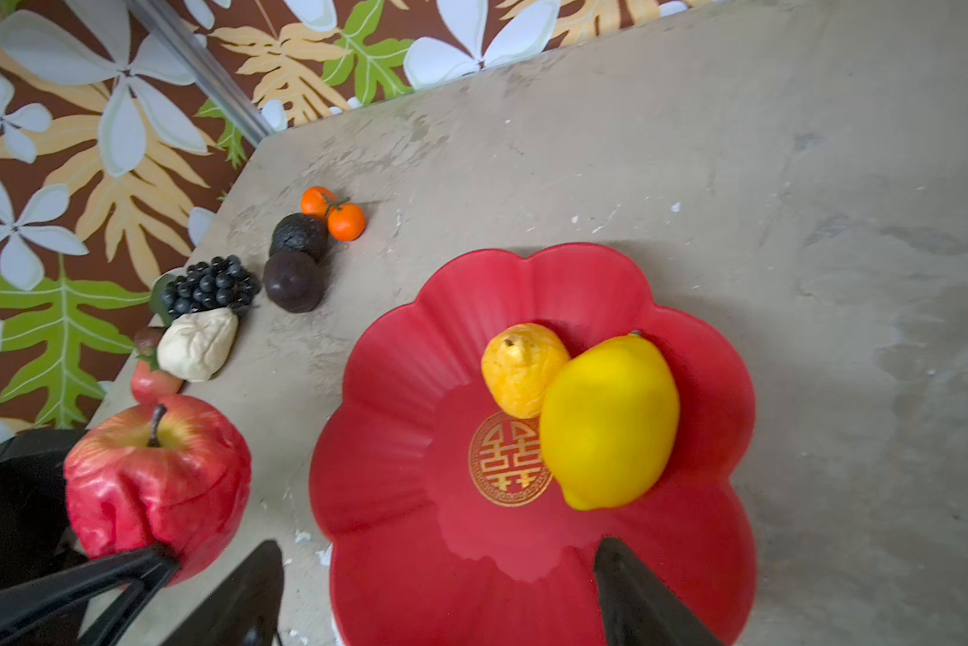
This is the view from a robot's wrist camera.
<question>If the red apple near column 157, row 469 is handed over to where the tomato near column 347, row 216 sits, which way does it travel in the image, right or left?</question>
<answer>Right</answer>
<question>Cropping in from just one edge, from which edge, bottom or top, would the tomato near column 347, row 216 survive longer than the red apple near column 157, row 469?</question>
<answer>Bottom</answer>
<question>Which border of the image, left or right, is nearer to the red apple near column 157, row 469?</question>
<answer>Left</answer>
<question>If detections are sorted by top-left-origin y in ascending order, which comes first, the avocado near column 292, row 272 or the red apple near column 157, row 469?</question>
<answer>The avocado</answer>
